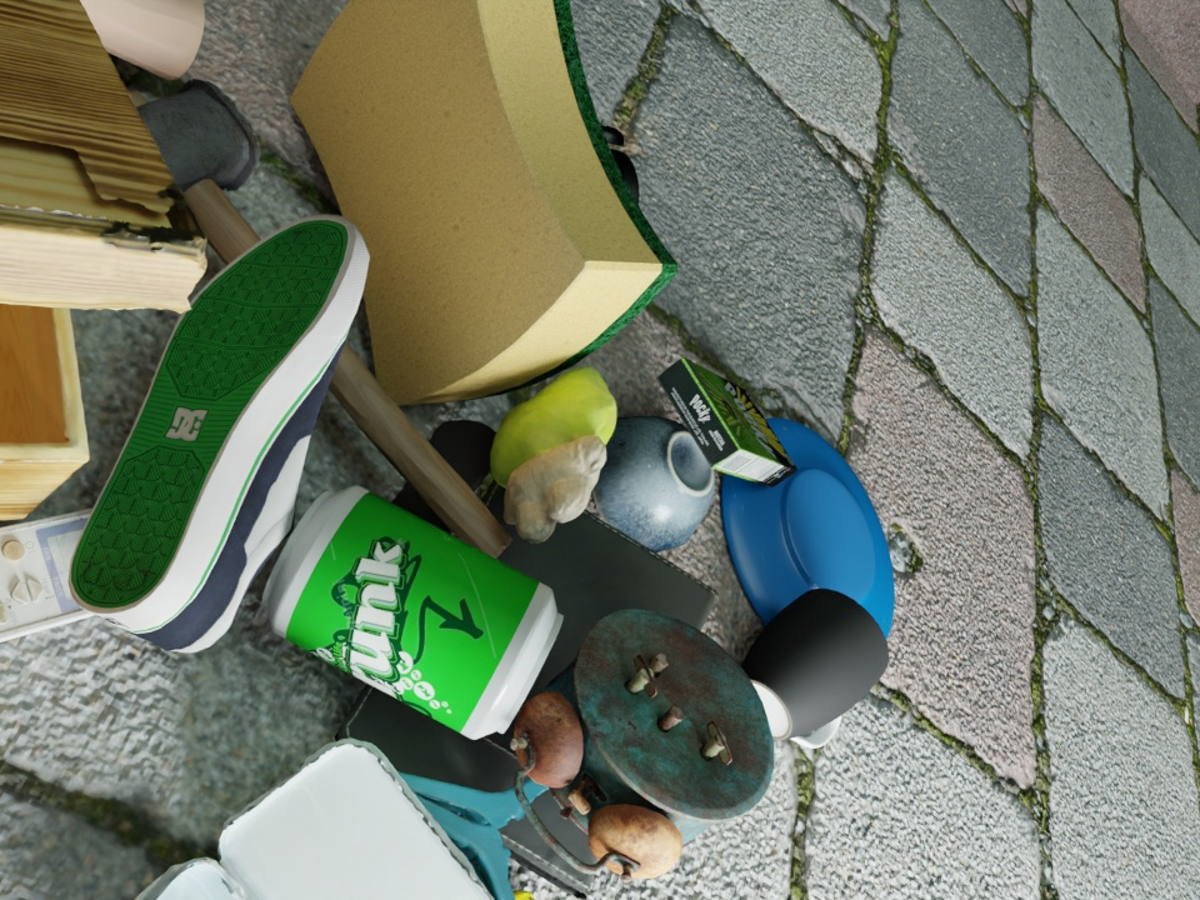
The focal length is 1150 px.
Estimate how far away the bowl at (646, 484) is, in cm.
82.8
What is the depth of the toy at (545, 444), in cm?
67.1
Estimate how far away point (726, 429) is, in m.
0.855
